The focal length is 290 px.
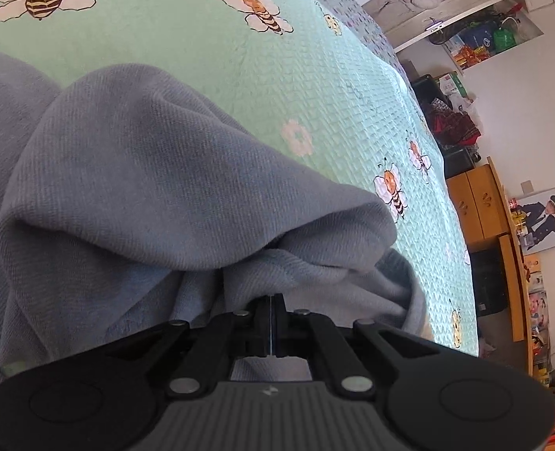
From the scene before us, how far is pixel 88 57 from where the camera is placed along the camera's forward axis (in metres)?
0.187

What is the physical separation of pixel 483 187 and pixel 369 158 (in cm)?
121.0

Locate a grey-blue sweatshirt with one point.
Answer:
(149, 183)

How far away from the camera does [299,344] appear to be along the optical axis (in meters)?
0.096

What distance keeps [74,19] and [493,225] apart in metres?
1.648

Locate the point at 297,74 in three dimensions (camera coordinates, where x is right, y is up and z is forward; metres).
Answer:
(0.033, 0.239, 0.422)

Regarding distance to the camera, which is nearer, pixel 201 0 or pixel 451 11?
pixel 201 0

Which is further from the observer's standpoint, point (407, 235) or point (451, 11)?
point (451, 11)

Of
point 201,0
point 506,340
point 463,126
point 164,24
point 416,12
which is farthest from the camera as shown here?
point 416,12

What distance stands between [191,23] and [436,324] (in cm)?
66.5

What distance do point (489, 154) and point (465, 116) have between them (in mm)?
356

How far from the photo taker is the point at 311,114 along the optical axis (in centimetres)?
40.2

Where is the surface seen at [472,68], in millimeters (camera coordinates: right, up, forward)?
(1706, 1365, 1851)

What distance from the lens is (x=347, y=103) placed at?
51.9 centimetres

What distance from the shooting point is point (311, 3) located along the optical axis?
65.4cm

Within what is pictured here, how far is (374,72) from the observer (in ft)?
2.515

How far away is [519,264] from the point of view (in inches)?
39.86

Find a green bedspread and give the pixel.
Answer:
[204, 54]

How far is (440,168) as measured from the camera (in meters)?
0.931
